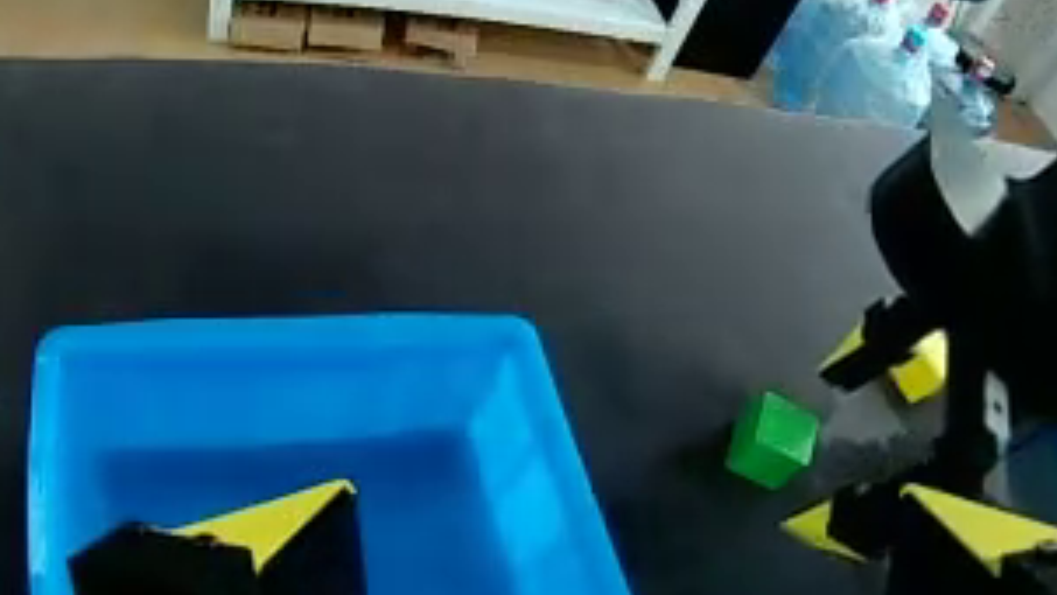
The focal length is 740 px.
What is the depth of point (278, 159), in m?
0.34
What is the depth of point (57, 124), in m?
0.29
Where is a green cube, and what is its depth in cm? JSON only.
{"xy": [775, 439], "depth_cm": 31.7}
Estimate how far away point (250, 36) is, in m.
1.40
